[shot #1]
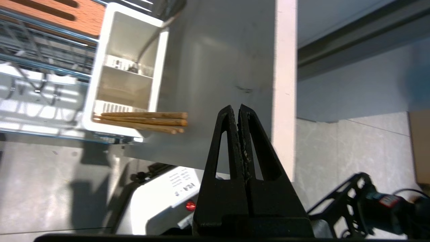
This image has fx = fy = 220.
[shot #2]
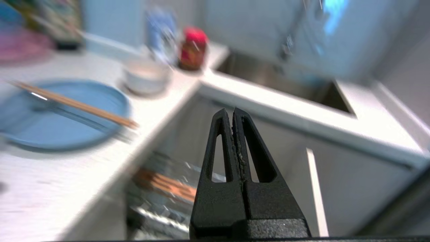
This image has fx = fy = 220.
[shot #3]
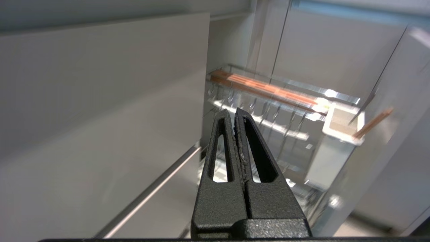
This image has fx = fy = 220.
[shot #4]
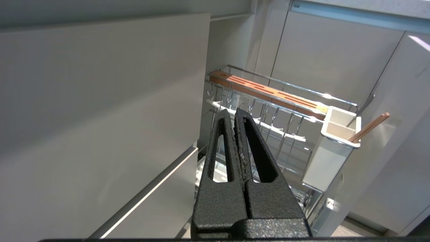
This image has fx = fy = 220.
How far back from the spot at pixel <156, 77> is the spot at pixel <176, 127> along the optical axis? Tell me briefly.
Around 12.8 cm deeper.

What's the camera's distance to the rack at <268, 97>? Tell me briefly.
Looks like 60.2 cm.

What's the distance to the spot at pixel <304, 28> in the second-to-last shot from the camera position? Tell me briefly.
I'd say 68.0 cm.

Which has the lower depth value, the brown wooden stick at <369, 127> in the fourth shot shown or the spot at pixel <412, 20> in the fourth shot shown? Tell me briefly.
The closer one is the brown wooden stick at <369, 127> in the fourth shot shown.

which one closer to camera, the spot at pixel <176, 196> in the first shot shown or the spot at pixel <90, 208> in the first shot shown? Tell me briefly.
Going with the spot at pixel <176, 196> in the first shot shown.

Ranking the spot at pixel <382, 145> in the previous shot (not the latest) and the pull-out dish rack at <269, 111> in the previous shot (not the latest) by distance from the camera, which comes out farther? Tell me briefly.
Probably the pull-out dish rack at <269, 111> in the previous shot (not the latest).

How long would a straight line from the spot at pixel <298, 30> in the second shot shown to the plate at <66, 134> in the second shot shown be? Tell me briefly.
105.5 cm

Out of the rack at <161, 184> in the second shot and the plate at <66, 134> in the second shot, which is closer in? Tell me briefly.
Going with the plate.

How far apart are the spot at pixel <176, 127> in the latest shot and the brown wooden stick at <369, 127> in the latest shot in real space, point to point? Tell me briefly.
38.1 cm

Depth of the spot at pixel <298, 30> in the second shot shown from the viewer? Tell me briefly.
Depth: 105.0 cm.

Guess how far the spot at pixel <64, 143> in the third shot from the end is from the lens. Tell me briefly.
Depth: 31.9 cm.

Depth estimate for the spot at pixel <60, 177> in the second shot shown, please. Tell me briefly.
Somewhere near 28.7 cm.

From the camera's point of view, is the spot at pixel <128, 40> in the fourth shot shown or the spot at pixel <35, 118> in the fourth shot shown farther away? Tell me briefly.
Probably the spot at pixel <128, 40> in the fourth shot shown.

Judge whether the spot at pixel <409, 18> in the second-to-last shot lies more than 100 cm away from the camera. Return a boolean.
false

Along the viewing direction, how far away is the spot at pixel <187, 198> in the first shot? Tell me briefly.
Roughly 59.7 cm from the viewpoint.

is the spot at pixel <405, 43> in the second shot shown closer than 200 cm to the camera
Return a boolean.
true

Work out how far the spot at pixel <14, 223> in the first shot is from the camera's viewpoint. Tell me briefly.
The camera is 63.3 cm from the spot at pixel <14, 223> in the first shot.

